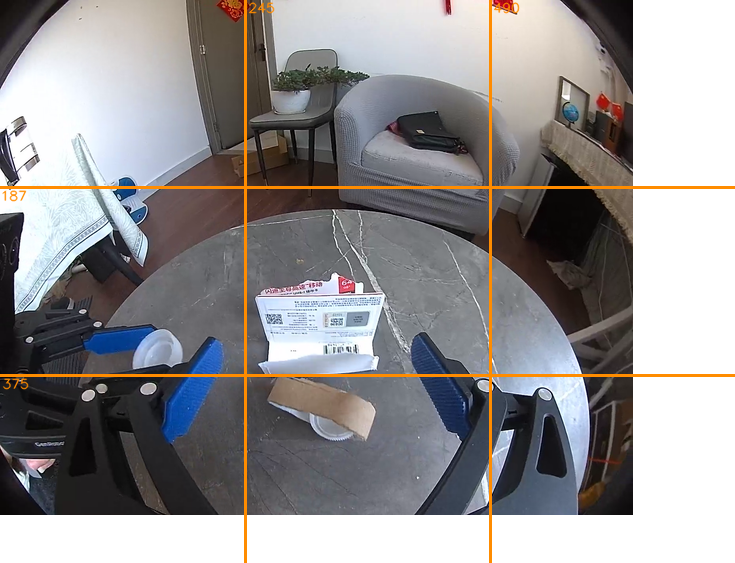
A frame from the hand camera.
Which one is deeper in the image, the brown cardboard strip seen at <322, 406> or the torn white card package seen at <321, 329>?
That's the torn white card package.
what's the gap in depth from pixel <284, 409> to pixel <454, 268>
7.3 cm, approximately.
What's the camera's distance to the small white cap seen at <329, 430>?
It's about 12.2 cm away.
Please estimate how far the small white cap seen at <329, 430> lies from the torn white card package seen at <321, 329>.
I'd say 6.6 cm.
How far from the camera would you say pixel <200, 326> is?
Maybe 18.1 cm.
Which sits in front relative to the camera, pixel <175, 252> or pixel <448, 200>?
Pixel <448, 200> is nearer the lens.
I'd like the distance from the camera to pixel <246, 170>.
154.7 cm or so.
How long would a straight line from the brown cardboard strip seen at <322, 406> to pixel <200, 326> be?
roughly 12.6 cm
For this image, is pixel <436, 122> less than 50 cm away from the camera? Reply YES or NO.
NO
